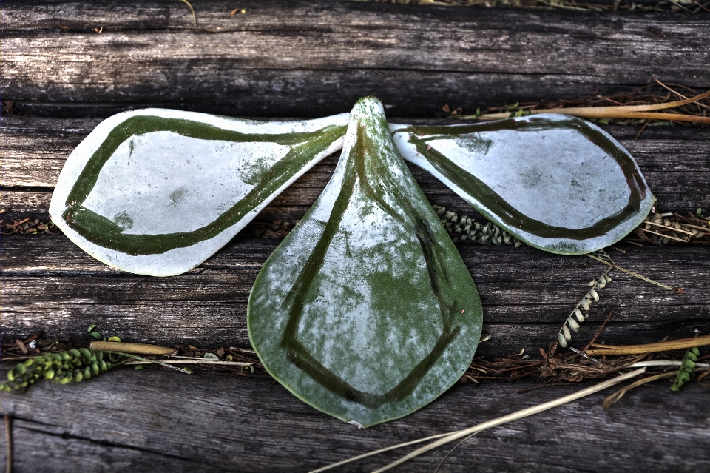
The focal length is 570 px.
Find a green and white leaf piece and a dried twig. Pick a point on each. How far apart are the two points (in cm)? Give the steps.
Green and white leaf piece: at (365, 291), depth ≈ 23.0 cm
Dried twig: at (132, 348), depth ≈ 22.9 cm
Difference in the image plane ≈ 9.6 cm
Depth difference = 23.0 - 22.9 = 0.1 cm
Distance = √(difference in the image plane² + depth difference²) = √(9.6² + 0.1²) = 9.6 cm
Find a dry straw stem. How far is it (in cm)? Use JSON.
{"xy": [195, 363], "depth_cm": 22.9}
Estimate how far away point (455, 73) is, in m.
0.283
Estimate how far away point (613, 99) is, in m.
0.282
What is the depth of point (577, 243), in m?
0.244
